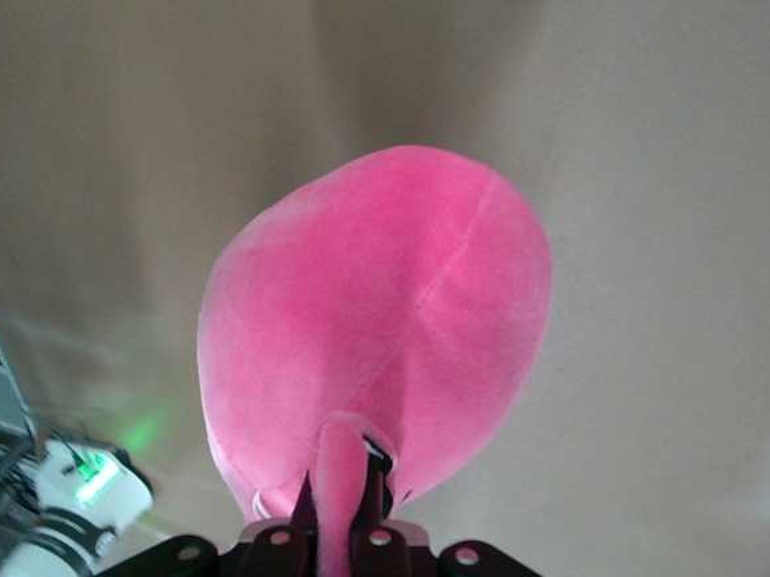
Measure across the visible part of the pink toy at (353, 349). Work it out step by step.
Real size ≈ 15.0 cm
Opposite edges: (240, 506), (485, 167)
Size in the image = sqrt((485 - 240)^2 + (506 - 167)^2) = 418 px
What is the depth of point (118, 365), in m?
0.74
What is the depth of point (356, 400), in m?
0.15
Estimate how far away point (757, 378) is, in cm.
46.2
